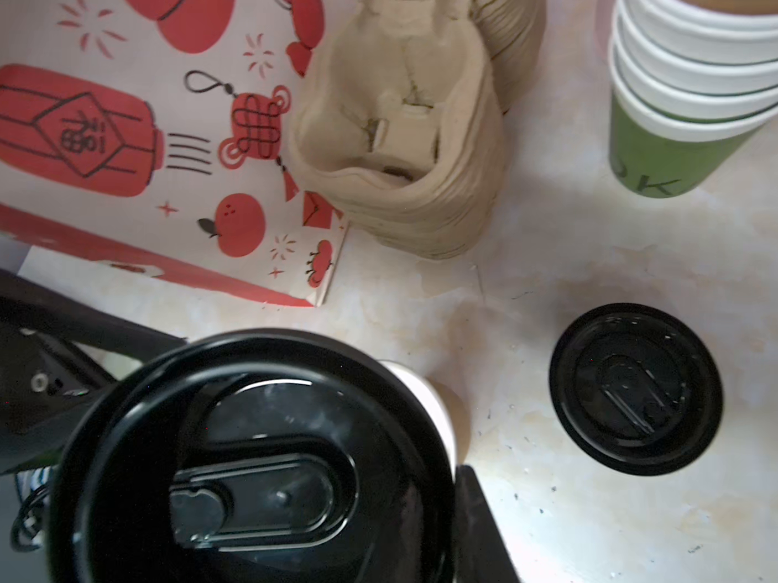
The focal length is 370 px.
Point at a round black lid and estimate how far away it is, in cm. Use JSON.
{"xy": [254, 494], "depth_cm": 9.9}
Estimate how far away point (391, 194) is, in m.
0.186
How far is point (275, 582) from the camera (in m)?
0.103
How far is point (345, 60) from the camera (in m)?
0.219
